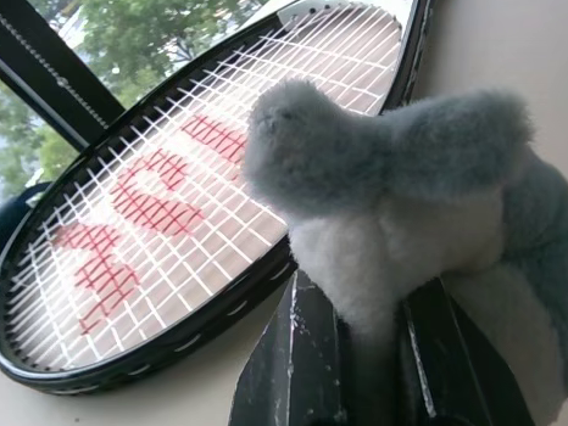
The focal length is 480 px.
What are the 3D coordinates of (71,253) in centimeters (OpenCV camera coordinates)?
(-13.3, 2.6, 30.8)

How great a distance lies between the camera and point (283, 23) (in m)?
0.384

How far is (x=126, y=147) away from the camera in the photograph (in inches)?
14.44

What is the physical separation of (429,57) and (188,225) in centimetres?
17.2

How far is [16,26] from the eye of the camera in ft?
1.586

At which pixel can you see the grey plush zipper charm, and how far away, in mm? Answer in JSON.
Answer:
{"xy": [410, 195], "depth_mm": 68}

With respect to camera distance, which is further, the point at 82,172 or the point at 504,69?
the point at 82,172

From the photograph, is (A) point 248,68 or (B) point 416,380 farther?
(A) point 248,68

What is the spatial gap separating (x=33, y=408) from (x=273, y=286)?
145 mm

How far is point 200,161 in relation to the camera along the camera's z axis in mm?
321

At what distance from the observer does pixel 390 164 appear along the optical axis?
0.217 feet

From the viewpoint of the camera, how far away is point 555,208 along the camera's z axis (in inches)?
3.48

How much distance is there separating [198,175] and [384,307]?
0.255m

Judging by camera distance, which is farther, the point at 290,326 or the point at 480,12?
the point at 480,12

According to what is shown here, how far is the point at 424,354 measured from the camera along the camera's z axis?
0.060m

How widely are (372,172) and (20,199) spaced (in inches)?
14.15

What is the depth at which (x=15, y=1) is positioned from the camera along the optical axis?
48.7cm

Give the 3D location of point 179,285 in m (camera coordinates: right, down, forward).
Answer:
(-0.052, 0.037, 0.246)
